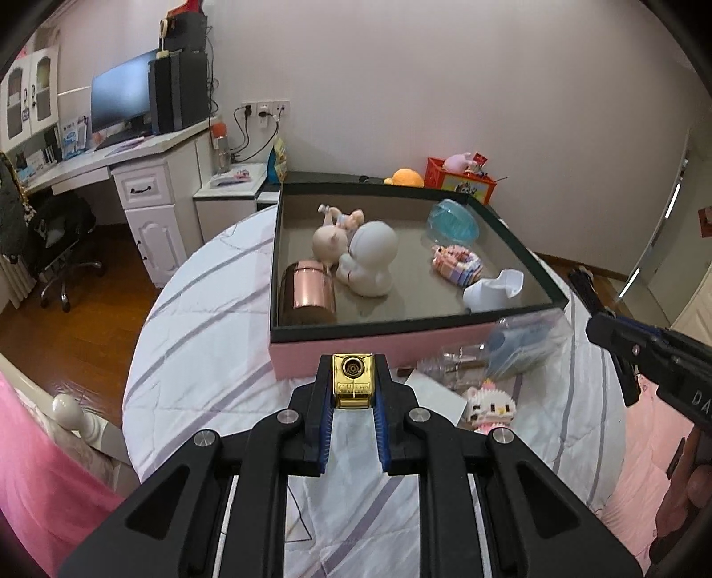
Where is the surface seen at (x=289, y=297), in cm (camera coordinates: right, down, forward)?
(-4.4, 0.4, 20.0)

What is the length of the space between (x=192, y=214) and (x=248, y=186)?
0.286 meters

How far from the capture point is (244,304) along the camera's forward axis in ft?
0.801

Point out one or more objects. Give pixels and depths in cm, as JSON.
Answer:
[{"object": "small gold metal lighter", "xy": [353, 381], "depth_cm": 9.6}]

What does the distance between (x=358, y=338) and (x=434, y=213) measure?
23.5 cm

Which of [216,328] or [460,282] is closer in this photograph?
[216,328]

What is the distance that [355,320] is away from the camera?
0.796ft

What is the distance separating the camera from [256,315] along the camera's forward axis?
0.777ft

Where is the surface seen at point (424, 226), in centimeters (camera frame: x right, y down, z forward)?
(10.9, -9.5, 37.9)

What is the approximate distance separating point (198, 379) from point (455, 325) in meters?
0.199

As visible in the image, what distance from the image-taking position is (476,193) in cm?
120.1

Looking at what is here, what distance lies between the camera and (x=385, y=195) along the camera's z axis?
35.5cm

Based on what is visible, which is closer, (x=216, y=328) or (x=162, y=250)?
(x=216, y=328)

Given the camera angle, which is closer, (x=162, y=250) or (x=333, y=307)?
(x=333, y=307)

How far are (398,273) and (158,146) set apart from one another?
976 mm

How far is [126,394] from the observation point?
0.532 feet

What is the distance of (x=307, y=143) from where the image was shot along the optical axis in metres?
1.231

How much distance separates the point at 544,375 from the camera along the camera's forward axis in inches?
8.41
